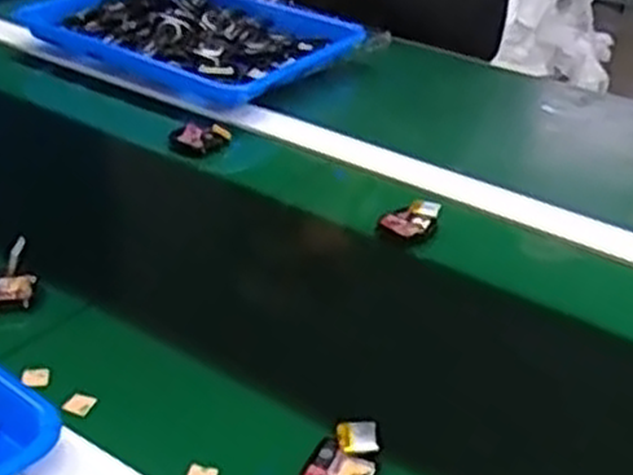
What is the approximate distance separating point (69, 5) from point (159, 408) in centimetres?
59.6

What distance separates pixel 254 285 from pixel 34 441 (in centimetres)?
82.5

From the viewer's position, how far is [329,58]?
3.171 feet

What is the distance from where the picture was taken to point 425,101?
3.153 ft

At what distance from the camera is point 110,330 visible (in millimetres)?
631

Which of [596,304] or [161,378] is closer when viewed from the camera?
[161,378]

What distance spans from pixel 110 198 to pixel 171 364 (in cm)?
144.4

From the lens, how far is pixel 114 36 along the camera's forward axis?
3.245 feet

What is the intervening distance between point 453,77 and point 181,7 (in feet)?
0.99

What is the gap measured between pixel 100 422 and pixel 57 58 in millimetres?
503

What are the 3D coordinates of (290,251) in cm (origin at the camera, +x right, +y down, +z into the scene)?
(-3.6, 2.0, 128.7)

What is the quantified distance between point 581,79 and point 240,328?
3.157ft

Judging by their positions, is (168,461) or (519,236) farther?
(519,236)

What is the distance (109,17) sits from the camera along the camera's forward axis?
1.02 m

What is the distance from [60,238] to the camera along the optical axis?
2.01m

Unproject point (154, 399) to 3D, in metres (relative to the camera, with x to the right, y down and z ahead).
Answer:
(-0.109, 0.109, 0.628)

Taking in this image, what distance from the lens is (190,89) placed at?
0.90 meters

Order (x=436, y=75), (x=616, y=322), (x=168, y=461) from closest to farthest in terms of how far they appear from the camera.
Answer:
(x=168, y=461)
(x=616, y=322)
(x=436, y=75)

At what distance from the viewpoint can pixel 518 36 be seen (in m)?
1.61

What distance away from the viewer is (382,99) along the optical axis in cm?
96.4

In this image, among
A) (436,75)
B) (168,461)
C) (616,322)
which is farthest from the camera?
(436,75)

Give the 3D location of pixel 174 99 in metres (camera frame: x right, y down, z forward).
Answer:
(-0.139, -0.135, 0.913)
